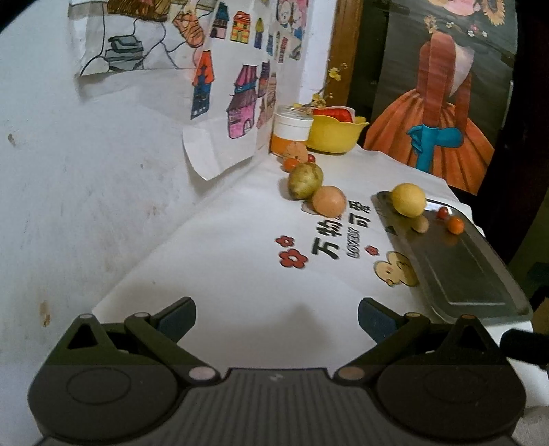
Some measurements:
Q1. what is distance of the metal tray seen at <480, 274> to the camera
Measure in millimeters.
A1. 286 millimeters, roughly.

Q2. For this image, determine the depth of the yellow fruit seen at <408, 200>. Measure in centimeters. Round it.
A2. I'd say 37 centimeters.

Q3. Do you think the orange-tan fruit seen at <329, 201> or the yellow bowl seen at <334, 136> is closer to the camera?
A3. The orange-tan fruit is closer to the camera.

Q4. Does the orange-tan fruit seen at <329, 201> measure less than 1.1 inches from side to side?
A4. Nope

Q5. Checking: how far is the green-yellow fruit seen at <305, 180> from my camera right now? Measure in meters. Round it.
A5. Maybe 0.36 meters.

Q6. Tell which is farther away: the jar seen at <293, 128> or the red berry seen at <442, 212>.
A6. That's the jar.

